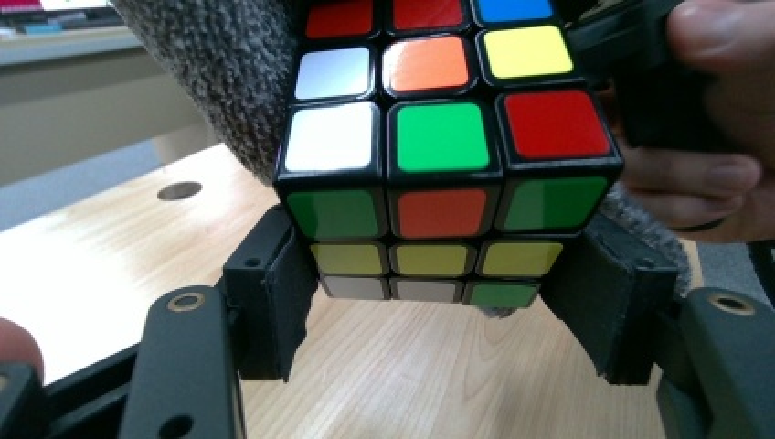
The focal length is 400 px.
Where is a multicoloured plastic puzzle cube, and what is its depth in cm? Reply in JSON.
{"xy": [450, 160], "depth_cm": 6.9}
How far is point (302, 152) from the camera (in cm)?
7.3
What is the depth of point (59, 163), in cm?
133.0
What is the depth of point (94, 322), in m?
0.283
